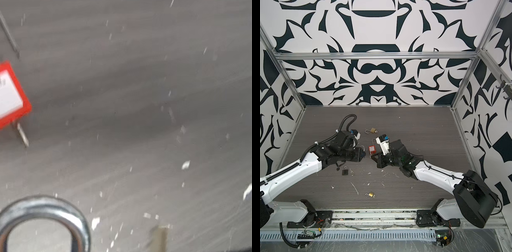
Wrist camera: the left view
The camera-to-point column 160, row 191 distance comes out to 32 cm.
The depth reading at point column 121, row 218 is 28 cm.
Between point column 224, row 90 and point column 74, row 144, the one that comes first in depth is point column 74, row 144.
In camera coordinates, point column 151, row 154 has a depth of 32 cm.
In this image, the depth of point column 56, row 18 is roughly 27 cm.
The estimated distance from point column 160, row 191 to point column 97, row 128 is 10 cm.
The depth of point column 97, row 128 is 28 cm.
